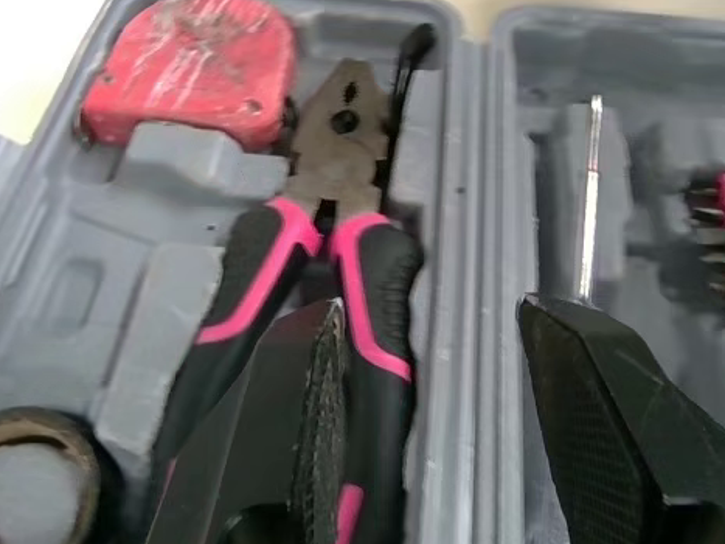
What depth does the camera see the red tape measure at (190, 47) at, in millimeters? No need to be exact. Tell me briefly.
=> The camera is separated from the red tape measure at (190, 47) by 183 millimetres.
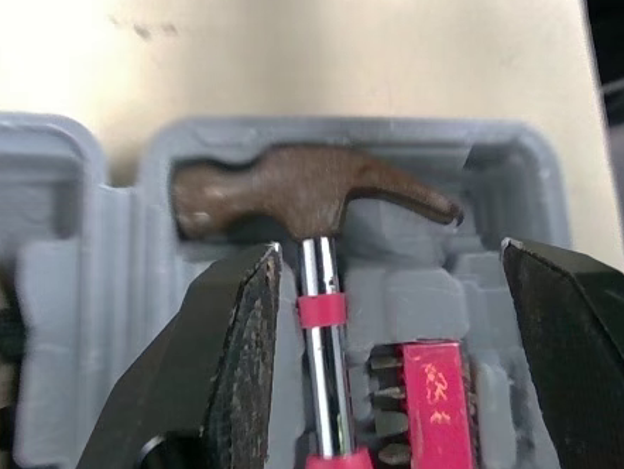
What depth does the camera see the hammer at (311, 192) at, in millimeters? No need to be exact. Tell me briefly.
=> The camera is separated from the hammer at (311, 192) by 151 millimetres.
